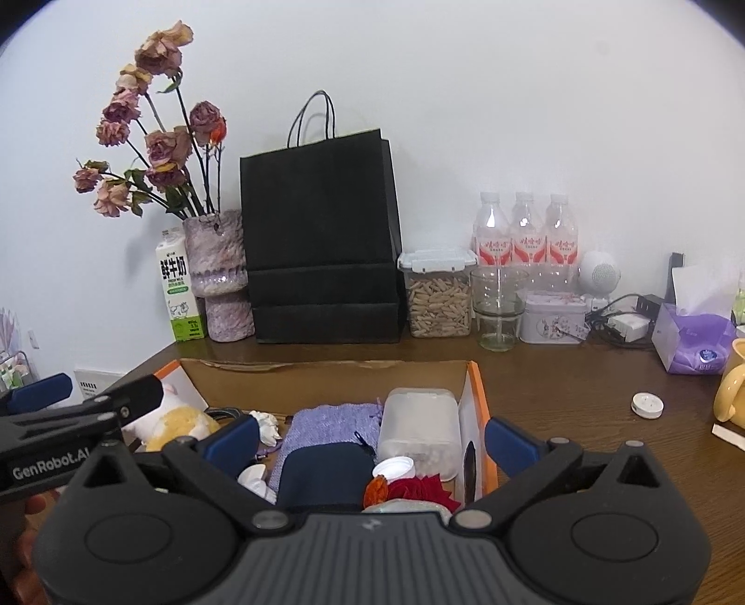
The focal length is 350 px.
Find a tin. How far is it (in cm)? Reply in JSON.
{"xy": [554, 319], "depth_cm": 46.5}
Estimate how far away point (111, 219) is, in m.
0.697
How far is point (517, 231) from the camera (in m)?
0.518
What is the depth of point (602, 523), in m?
0.047
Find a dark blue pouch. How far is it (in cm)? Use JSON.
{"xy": [324, 470], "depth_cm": 23.3}
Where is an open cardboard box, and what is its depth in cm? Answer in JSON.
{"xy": [475, 391], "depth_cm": 25.7}
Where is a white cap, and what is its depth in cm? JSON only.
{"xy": [394, 467], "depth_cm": 22.7}
